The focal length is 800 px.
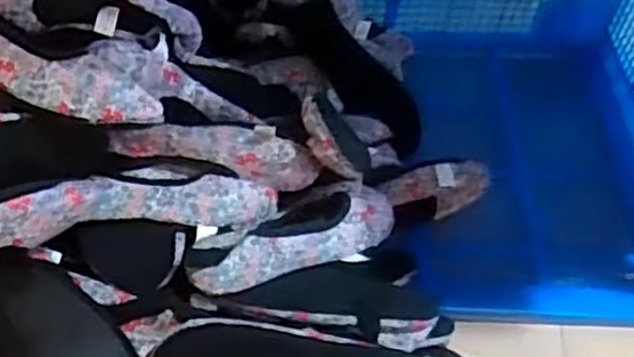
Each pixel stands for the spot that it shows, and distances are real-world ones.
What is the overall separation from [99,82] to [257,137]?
173 millimetres

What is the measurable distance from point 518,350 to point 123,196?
0.57 meters

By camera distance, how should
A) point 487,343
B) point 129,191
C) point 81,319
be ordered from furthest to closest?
point 487,343 > point 129,191 > point 81,319

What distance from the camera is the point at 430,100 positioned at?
1320mm

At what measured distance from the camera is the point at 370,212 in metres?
0.90

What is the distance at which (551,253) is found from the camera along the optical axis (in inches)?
45.29

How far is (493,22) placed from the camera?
1373 mm

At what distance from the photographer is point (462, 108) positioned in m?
1.32

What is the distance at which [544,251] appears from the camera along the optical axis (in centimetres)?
115.1

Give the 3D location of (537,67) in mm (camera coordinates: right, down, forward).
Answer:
(356, -178, 1357)

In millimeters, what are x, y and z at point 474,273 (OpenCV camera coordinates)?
(211, 129, 1094)

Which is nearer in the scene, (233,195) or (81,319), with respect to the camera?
(81,319)

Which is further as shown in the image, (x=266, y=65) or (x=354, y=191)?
(x=266, y=65)

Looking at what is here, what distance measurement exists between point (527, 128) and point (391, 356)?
649 mm

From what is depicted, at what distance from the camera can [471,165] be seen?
43.08 inches

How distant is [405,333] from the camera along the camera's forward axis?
0.86 metres

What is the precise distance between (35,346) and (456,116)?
2.667 feet

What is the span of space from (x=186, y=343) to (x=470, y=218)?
1.836ft

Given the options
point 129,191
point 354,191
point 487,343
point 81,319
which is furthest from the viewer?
point 487,343

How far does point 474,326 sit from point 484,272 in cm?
7.8

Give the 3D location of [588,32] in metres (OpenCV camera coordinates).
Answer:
(0.429, -0.230, 1.339)

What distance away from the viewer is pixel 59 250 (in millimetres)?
813

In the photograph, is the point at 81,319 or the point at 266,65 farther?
the point at 266,65
